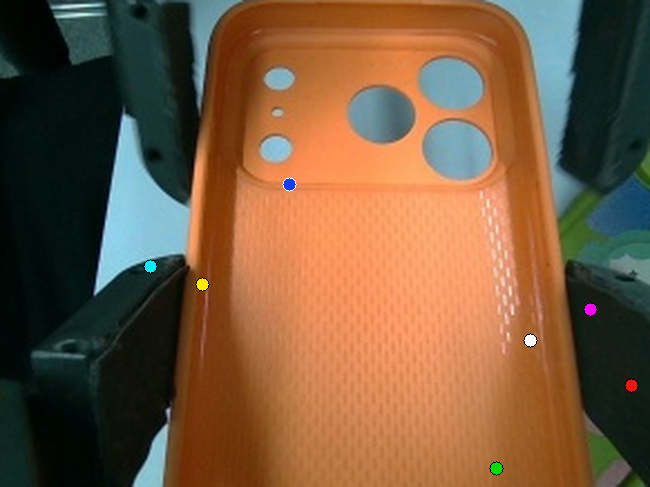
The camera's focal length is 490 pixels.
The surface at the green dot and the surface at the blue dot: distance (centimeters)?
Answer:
distance from the surface at the green dot to the surface at the blue dot is roughly 6.3 cm
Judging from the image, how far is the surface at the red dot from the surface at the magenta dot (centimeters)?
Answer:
The surface at the magenta dot lies at a distance from the surface at the red dot of about 1.3 cm.
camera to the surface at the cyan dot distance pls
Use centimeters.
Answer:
In this image, the depth of the surface at the cyan dot is roughly 8.1 cm.
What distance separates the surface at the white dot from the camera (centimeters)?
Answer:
The camera is separated from the surface at the white dot by 8.6 cm.
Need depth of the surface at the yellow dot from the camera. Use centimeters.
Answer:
The distance from the camera to the surface at the yellow dot is 8.6 cm.
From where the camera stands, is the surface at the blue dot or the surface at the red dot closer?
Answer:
Measured from the camera, the closer of the surface at the blue dot and the surface at the red dot is the surface at the red dot.
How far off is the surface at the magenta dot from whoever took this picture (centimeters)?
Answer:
In this image, the depth of the surface at the magenta dot is roughly 7.7 cm.
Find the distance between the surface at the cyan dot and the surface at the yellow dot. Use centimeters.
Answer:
Straight-line distance, the surface at the cyan dot to the surface at the yellow dot: 1.0 cm.
